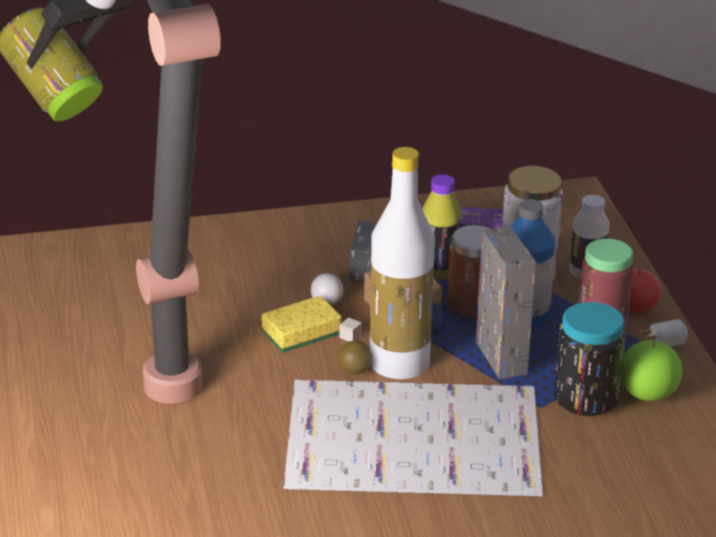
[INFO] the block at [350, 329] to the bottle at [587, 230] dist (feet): 1.2
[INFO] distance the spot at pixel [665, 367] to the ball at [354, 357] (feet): 1.2
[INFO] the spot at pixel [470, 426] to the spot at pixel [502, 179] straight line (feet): 7.6
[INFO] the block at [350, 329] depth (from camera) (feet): 7.8
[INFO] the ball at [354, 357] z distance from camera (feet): 7.5
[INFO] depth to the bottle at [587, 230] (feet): 8.1
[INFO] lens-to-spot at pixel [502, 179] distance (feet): 14.8
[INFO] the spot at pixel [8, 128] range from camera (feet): 15.4
